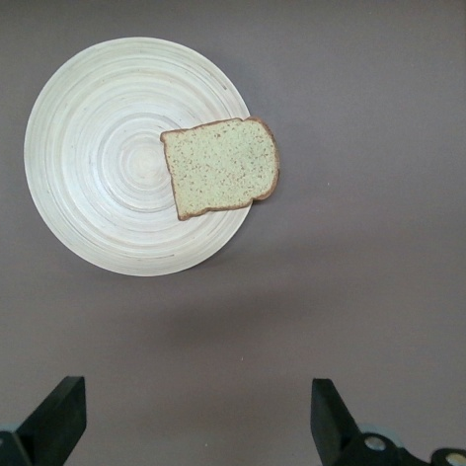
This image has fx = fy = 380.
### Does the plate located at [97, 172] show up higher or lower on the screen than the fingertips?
higher

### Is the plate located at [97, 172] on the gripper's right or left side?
left

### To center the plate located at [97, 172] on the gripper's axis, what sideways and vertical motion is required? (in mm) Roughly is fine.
left: 164 and up: 125

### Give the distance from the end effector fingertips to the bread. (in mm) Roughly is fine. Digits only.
359

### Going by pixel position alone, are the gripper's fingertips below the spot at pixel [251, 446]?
no

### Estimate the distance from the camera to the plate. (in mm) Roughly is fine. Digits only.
523

